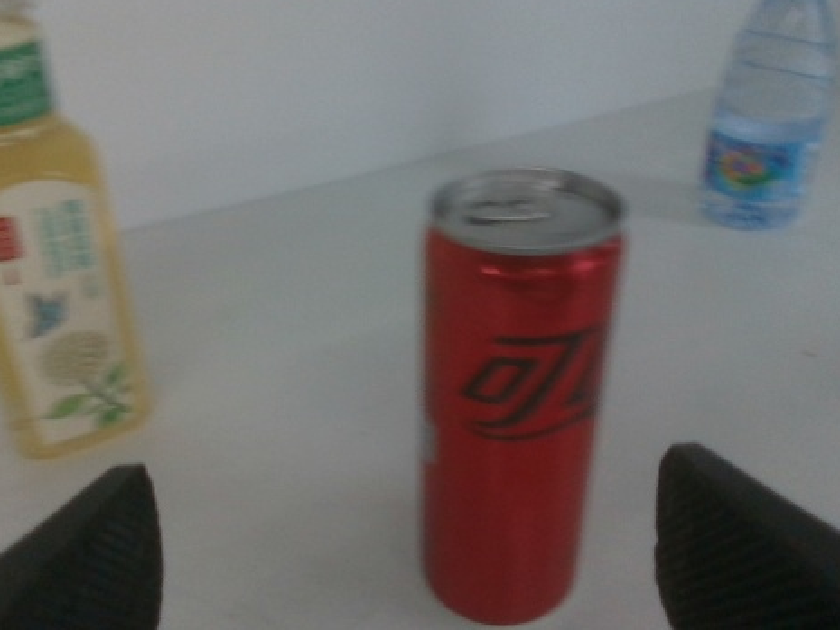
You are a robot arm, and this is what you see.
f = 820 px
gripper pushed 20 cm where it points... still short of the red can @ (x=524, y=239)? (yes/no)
No.
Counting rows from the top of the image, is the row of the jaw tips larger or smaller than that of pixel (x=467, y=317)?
Larger.
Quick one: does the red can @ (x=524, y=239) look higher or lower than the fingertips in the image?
Higher.
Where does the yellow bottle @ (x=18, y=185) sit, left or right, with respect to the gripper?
Left.
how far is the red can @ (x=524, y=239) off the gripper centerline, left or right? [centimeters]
Right 3.2 cm.
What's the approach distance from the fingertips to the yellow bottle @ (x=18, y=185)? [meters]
0.201 m.
